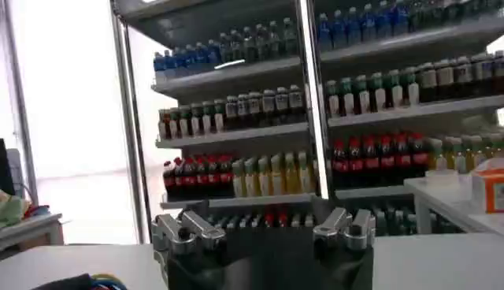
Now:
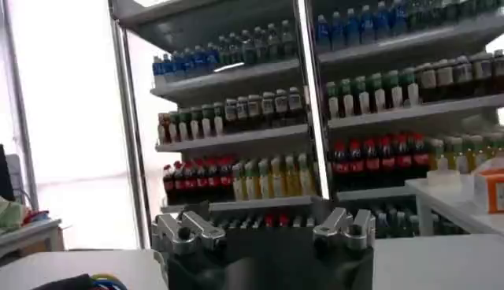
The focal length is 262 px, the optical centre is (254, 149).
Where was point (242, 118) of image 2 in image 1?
[243, 115]
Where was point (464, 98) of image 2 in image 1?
[464, 98]
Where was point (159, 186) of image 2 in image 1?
[159, 182]
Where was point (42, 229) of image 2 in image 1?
[43, 223]
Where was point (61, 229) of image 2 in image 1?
[61, 224]
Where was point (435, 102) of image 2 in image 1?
[435, 101]
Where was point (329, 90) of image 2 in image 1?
[330, 88]
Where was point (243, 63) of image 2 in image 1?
[244, 60]
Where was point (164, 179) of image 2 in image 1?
[164, 175]
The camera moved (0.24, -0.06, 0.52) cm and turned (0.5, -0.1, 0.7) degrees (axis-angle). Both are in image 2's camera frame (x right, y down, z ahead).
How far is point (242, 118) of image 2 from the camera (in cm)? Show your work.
Same point in image 1: (243, 115)
Lens distortion: small
With the camera's turn undone = (243, 115) rotated by (-0.5, 0.1, -0.7) degrees = (243, 117)
Shift in x = 243 − 242 = 1 px, too small to triangulate
Depth by eye ≈ 144.0 cm
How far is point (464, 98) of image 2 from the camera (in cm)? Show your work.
Same point in image 1: (464, 98)
Lens distortion: small
With the camera's turn undone = (464, 98) rotated by (-0.5, 0.1, -0.7) degrees = (464, 98)
Shift in x = 464 − 464 = 0 px, too small to triangulate
Depth by eye ≈ 121.6 cm
